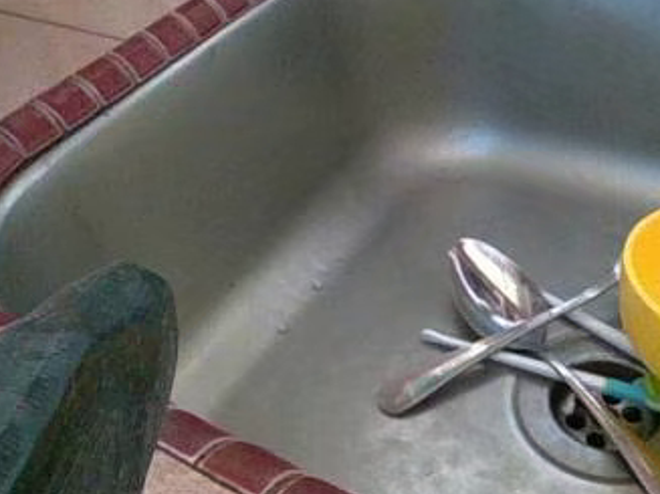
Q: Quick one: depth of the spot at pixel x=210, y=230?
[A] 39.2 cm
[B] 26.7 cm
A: [A] 39.2 cm
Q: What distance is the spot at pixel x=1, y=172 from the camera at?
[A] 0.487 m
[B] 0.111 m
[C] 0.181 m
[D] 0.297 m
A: [D] 0.297 m
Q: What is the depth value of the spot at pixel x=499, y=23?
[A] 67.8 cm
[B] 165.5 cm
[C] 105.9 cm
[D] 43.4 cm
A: [D] 43.4 cm
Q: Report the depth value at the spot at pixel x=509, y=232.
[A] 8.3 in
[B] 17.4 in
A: [B] 17.4 in
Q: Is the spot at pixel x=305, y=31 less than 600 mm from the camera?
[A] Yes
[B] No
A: [A] Yes
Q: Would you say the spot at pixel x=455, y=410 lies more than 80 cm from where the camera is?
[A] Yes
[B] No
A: [B] No
